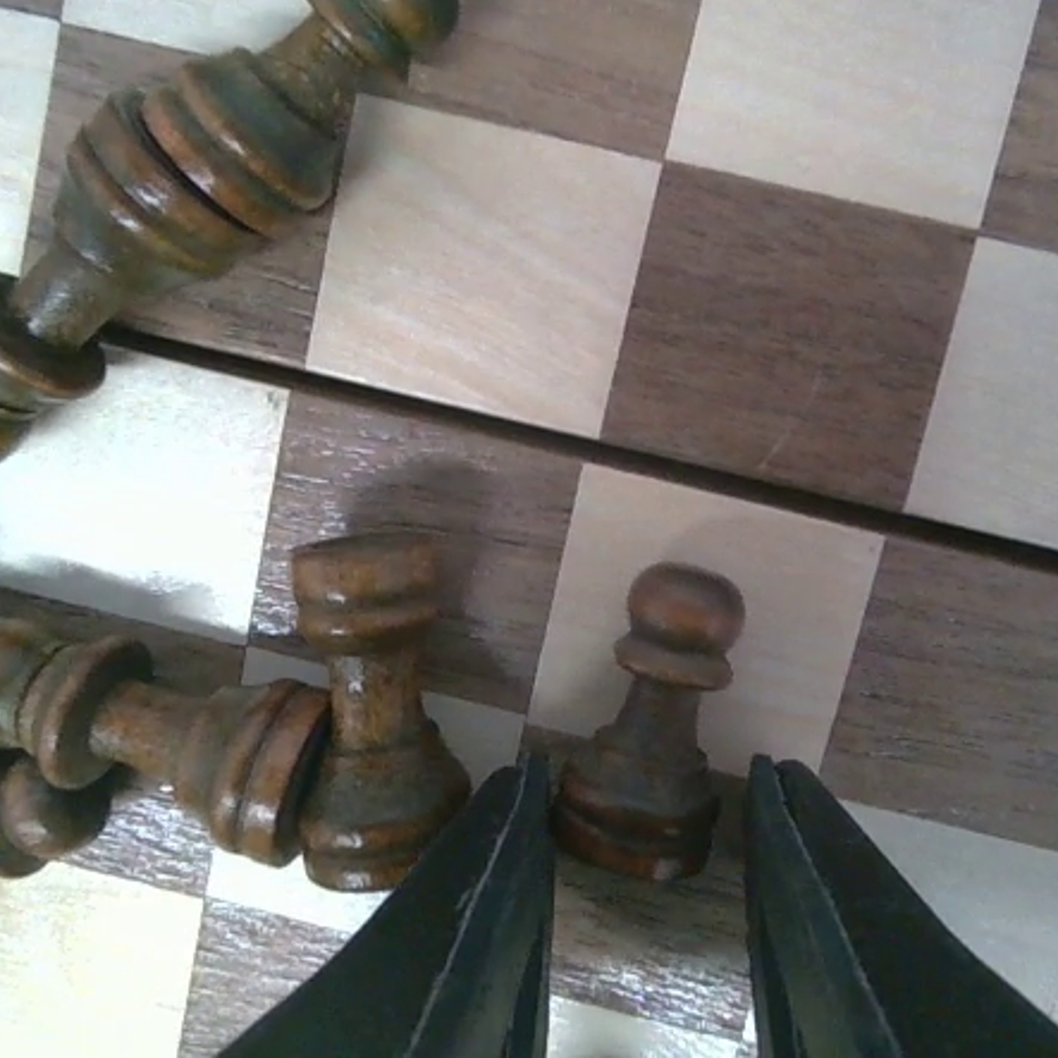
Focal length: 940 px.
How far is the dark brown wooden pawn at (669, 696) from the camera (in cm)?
9.0
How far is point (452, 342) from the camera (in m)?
0.093
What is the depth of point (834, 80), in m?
0.087
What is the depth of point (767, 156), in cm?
8.8
